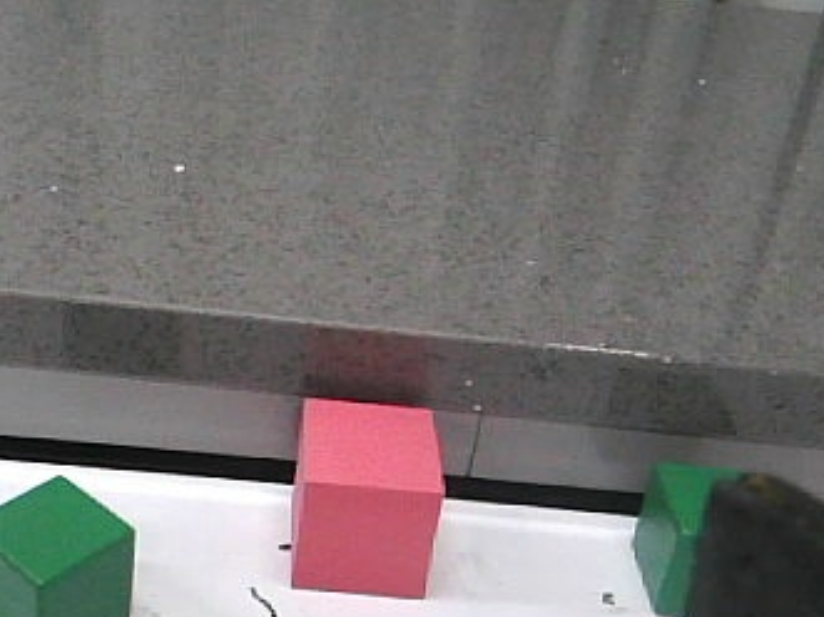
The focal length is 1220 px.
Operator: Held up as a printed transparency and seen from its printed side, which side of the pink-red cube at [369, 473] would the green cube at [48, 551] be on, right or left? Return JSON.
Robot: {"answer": "left"}
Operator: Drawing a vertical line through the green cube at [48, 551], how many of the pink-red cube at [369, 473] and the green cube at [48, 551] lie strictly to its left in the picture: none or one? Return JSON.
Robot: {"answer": "none"}
